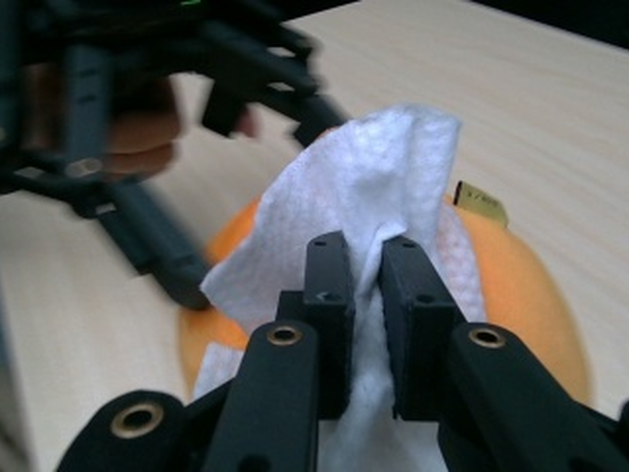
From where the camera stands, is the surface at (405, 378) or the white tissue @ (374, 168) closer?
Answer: the surface at (405, 378)
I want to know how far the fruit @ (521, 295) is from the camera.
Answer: 11.2 cm
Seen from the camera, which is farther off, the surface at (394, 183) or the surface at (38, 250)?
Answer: the surface at (38, 250)
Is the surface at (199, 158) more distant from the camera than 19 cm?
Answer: yes
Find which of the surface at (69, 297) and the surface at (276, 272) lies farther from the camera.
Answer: the surface at (69, 297)
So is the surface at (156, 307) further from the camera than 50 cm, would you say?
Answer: no
